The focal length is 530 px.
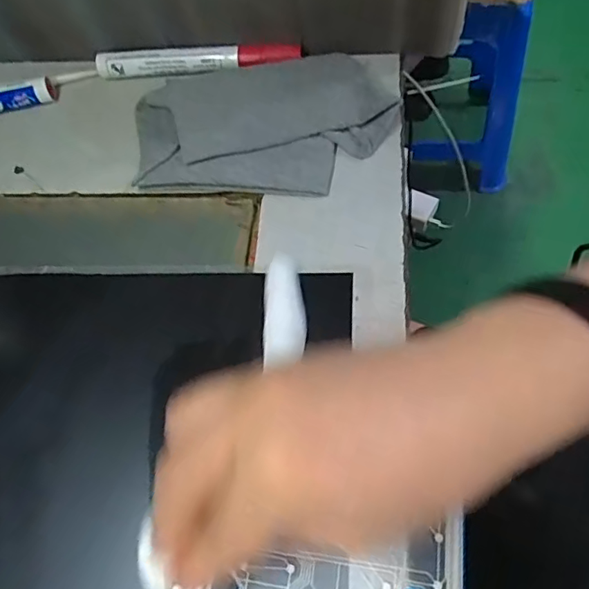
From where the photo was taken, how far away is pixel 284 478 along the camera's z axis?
16.2cm

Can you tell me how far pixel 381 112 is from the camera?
31.6 cm

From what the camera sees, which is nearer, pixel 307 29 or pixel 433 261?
pixel 307 29

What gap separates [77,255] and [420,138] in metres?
1.073

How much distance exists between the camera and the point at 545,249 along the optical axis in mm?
1220

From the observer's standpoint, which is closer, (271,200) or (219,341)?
(219,341)

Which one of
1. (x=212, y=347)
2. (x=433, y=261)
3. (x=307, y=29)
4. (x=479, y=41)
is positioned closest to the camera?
(x=212, y=347)

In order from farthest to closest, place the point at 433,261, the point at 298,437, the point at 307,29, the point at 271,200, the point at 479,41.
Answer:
1. the point at 433,261
2. the point at 479,41
3. the point at 307,29
4. the point at 271,200
5. the point at 298,437

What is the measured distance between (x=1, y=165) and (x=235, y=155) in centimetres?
15.8

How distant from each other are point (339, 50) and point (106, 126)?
0.161 meters

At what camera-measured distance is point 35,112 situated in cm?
36.5

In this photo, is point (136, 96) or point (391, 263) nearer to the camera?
point (391, 263)

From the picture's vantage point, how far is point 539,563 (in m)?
0.389

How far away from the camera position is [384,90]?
0.329 meters

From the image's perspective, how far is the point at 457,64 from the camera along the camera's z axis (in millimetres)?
1105

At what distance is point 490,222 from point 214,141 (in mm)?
1047

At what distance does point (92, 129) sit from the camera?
1.153 ft

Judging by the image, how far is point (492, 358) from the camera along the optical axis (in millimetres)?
191

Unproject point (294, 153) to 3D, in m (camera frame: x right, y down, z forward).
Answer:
(0.000, -0.083, 0.314)

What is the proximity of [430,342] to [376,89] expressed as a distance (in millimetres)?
189

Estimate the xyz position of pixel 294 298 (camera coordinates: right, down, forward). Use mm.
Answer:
(0, 2, 270)

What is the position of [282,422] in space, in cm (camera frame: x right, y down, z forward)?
(-0.4, 4.0, 16.9)

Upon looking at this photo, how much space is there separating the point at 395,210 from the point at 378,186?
0.021m
